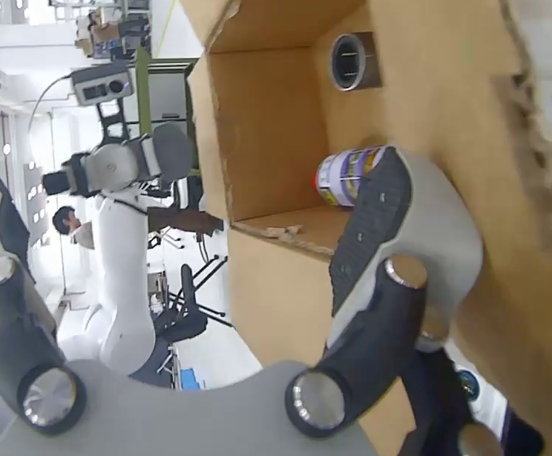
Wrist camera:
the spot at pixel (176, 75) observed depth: 1760 millimetres
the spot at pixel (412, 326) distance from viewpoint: 75 millimetres
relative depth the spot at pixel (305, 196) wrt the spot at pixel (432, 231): 403 millimetres
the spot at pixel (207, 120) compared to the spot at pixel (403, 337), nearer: the spot at pixel (403, 337)
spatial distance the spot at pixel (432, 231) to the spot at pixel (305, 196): 405 millimetres
